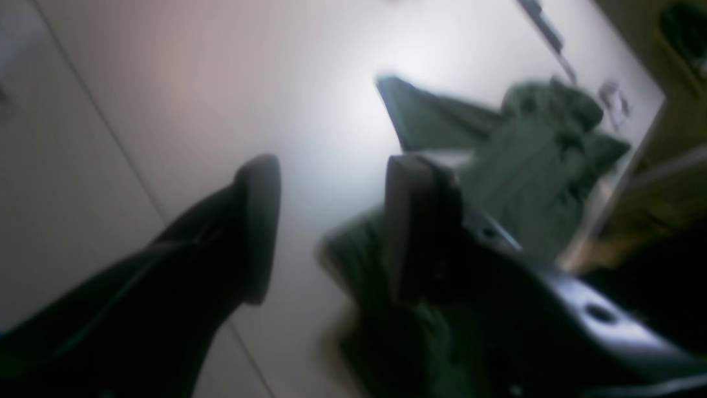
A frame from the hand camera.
is point (121, 196) nearer to camera compared to point (550, 227)
Reply YES or NO.
Answer:
YES
From the camera, how far is point (368, 32) in mm? Roughly is fine.
Answer:
442
Tell me the distance from the viewpoint to point (334, 146). Use mm. Roughly is fine.
Answer:
349
Does point (37, 61) appear closer to the camera than point (152, 47) in this picture? Reply YES or NO.
Answer:
YES
How far is point (121, 196) from point (334, 146) in mm? Roughly is fine.
Answer:
187
How much distance lies between point (638, 174) and point (368, 32), point to point in mm? Roughly is fine.
Answer:
924
